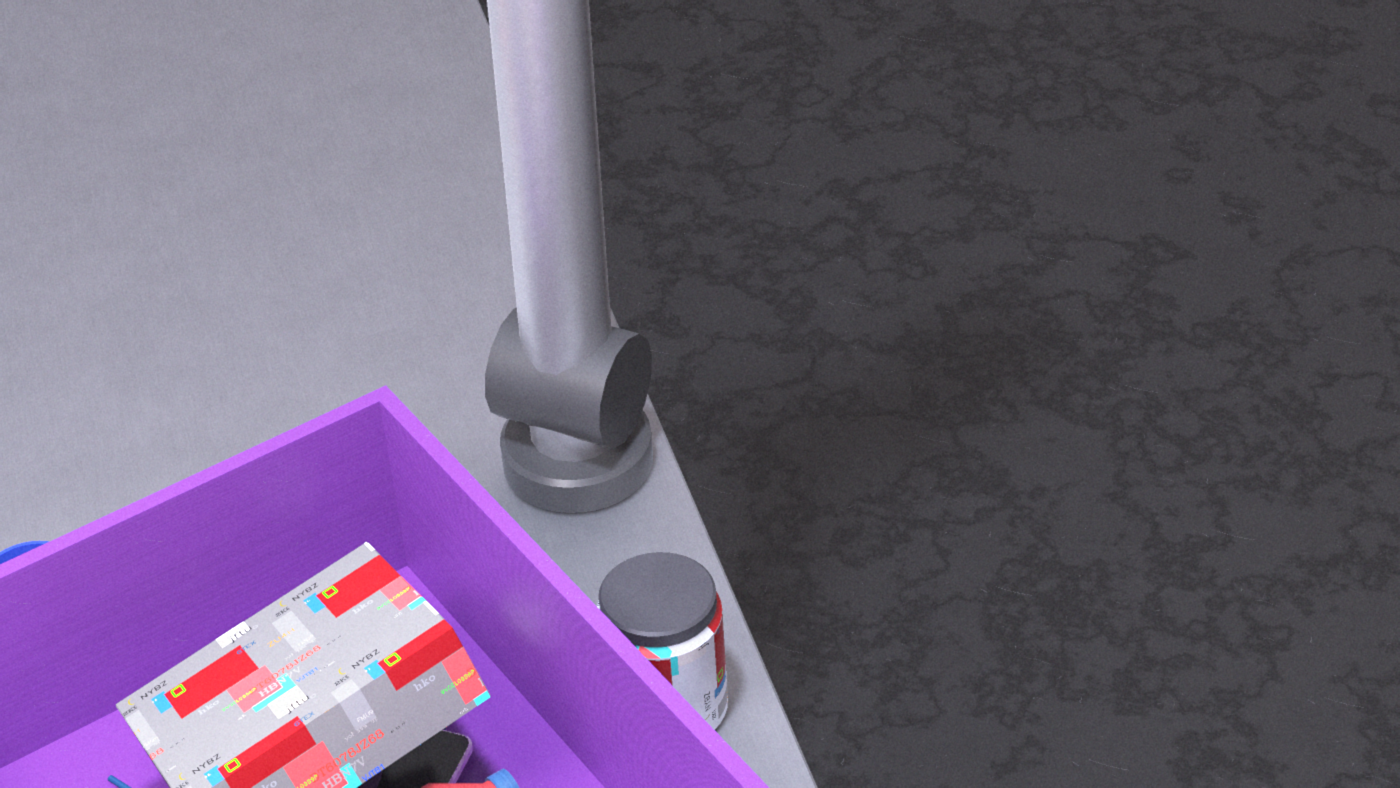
The segment joining the box near x=310, y=687 and the point at x=5, y=629 has a length of 26cm.
From the lens, the box near x=310, y=687 is about 172cm away.
Looking at the point at x=129, y=111 and the point at x=117, y=532, what sits nearer the lens is the point at x=117, y=532.
The image puts the point at x=788, y=695 at a depth of 304cm.
The depth at the point at x=142, y=584 is 189cm.
